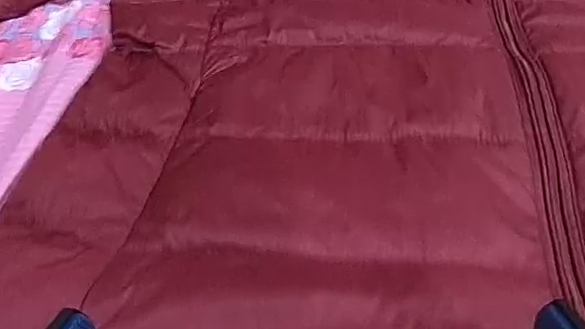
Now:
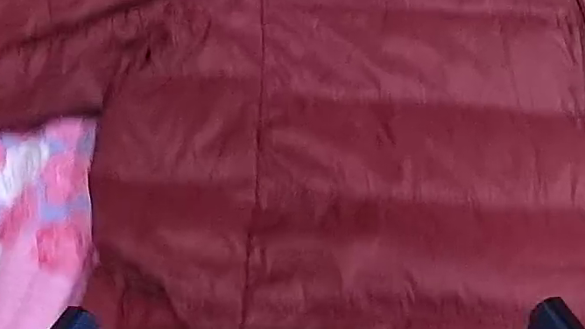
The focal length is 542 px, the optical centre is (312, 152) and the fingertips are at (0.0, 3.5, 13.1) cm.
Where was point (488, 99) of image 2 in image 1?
out of view
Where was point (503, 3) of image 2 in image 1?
out of view
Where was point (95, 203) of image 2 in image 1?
[114, 17]
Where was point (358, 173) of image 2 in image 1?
out of view
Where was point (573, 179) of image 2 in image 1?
out of view
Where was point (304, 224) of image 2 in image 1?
[250, 9]
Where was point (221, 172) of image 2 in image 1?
out of view
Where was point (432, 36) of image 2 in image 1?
out of view
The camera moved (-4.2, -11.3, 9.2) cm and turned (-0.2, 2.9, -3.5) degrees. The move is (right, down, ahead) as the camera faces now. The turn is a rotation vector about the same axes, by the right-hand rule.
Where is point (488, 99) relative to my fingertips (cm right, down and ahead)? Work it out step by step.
In image 1: out of view, so can't triangulate
Depth by eye ≈ 24.5 cm
Right of the camera ≈ 8.3 cm
Down from the camera ≈ -2.5 cm
Offset = (right, down, depth) - fingertips = (8.3, -2.5, 24.5) - (0.0, 3.5, 13.1) = (8.3, -6.0, 11.4) cm
Is that point where the fingertips would close? no
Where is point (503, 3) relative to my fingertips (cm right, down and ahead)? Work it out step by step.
In image 1: out of view, so can't triangulate
Depth by eye ≈ 27.7 cm
Right of the camera ≈ 10.5 cm
Down from the camera ≈ -8.2 cm
Offset = (right, down, depth) - fingertips = (10.5, -8.2, 27.7) - (0.0, 3.5, 13.1) = (10.5, -11.7, 14.6) cm
Is that point where the fingertips would close? no
